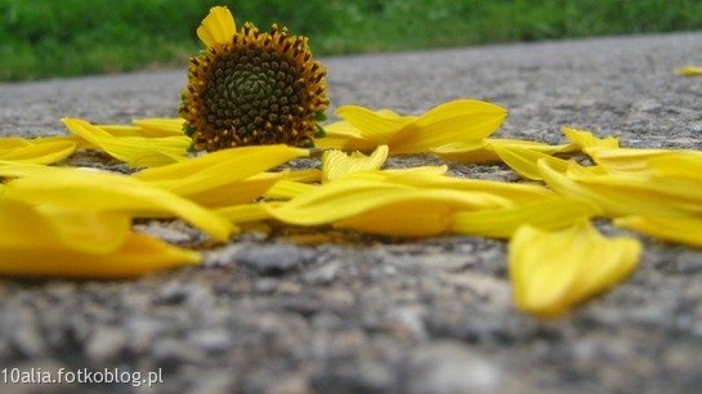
Query: How much distance separates the camera from the spot at pixel (408, 128)?
Result: About 29.7 centimetres.
Query: How far from the camera would you say the flower center is?
Result: About 27.8 centimetres.
Query: Pick the nearer of the yellow petal located at (113, 197) and the sunflower head.
Result: The yellow petal.
Query: How far does the camera sit from the spot at pixel (426, 197)?
Result: About 22.1 centimetres.
Query: Give me the depth of the spot at pixel (622, 274).
Result: About 20.0 centimetres.
